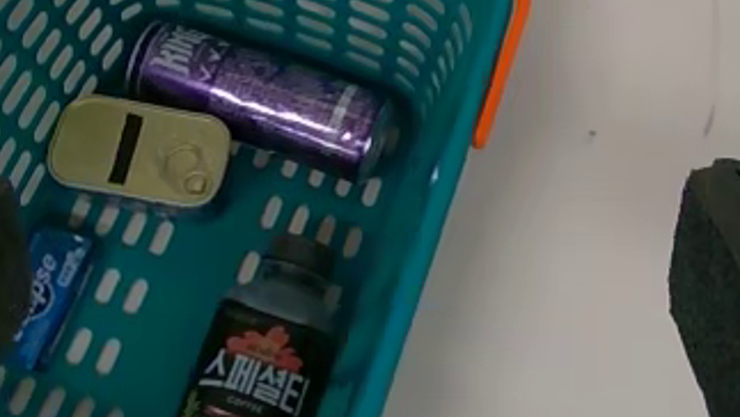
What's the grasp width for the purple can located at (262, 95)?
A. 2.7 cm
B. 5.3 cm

B.

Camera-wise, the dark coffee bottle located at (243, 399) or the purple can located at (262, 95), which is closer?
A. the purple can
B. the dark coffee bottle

B.

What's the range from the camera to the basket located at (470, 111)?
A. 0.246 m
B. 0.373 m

B.

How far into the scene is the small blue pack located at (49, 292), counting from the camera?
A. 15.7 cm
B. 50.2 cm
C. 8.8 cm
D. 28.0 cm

B.

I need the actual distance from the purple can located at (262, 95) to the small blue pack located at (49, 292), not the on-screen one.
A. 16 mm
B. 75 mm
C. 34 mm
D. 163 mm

D.

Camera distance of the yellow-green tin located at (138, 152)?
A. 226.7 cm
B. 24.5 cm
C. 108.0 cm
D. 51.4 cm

D.

